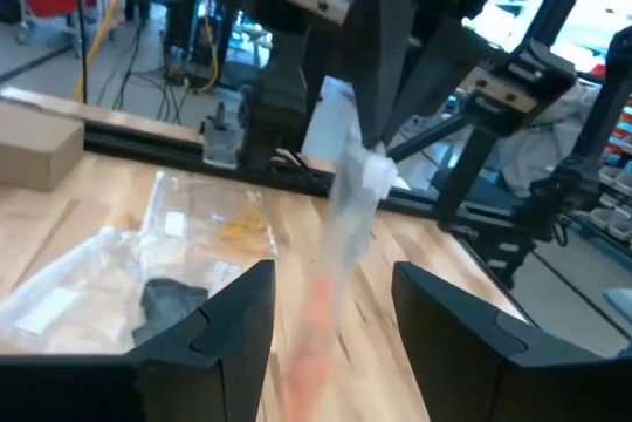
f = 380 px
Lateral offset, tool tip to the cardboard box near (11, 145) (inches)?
12.4 left
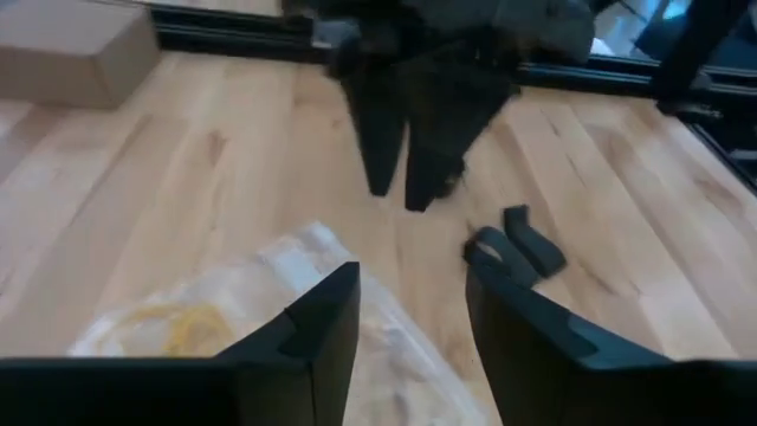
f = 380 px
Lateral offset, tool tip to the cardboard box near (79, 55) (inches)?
9.8 left
